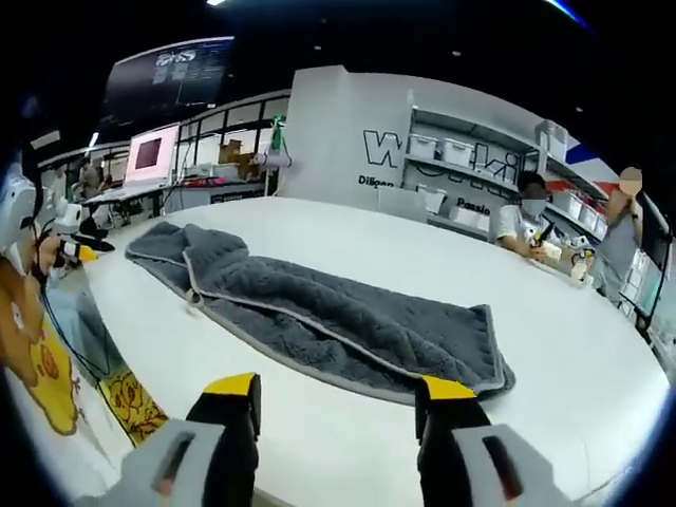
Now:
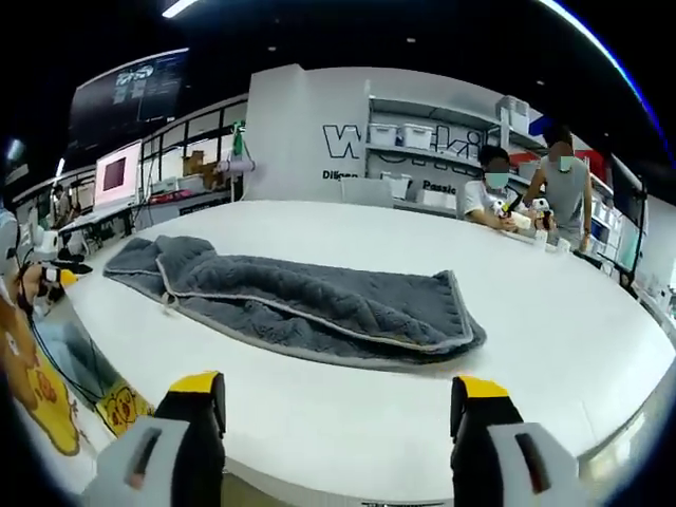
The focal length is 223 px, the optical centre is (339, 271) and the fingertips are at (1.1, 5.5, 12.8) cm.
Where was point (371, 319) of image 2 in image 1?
[410, 353]
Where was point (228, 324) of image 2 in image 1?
[257, 337]
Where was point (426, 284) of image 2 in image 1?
[462, 316]
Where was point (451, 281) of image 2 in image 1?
[488, 317]
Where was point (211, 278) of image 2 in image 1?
[242, 282]
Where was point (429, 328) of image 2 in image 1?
[464, 368]
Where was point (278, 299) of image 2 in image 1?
[313, 316]
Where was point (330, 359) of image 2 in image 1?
[364, 390]
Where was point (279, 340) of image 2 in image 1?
[311, 363]
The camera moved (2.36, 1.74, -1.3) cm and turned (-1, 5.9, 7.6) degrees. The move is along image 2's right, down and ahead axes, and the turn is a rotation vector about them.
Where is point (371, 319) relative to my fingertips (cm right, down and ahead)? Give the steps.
Match in image 1: (410, 353)
Lens distortion: too large to triangulate
Depth ≈ 20.5 cm
Right of the camera = (x − centre x) × depth / focal length = (371 − 339) × 20.5 / 223 = 2.9 cm
Down from the camera = (y − centre y) × depth / focal length = (319 − 271) × 20.5 / 223 = 4.4 cm
Offset = (right, down, depth) − fingertips = (2.9, 4.4, 20.5) − (1.1, 5.5, 12.8) = (1.8, -1.1, 7.7) cm
Between the fingers? no
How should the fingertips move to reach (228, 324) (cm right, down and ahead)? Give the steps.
Match in image 1: (257, 337)
Lens distortion: large, but it has little effect on this depth
Without the rotation = (257, 337) rotated by (1, -5.9, -7.6) degrees = (240, 348)
Shift in y = 348 − 324 = 24 px
Pixels from centre = 348 − 271 = 77 px
Depth = (focal length × move down − pixels from centre × move ahead) / shift = (223 × 1.74 − 77 × (-1.3)) / 24 = (388.02 − (-100.1)) / 24 = 488.12 / 24 = 20.3 cm
Right of the camera ≈ -11.3 cm
Down from the camera ≈ 5.4 cm
Offset = (right, down, depth) − fingertips = (-11.3, 5.4, 20.3) − (1.1, 5.5, 12.8) = (-12.4, -0.1, 7.5) cm
Between the fingers? no
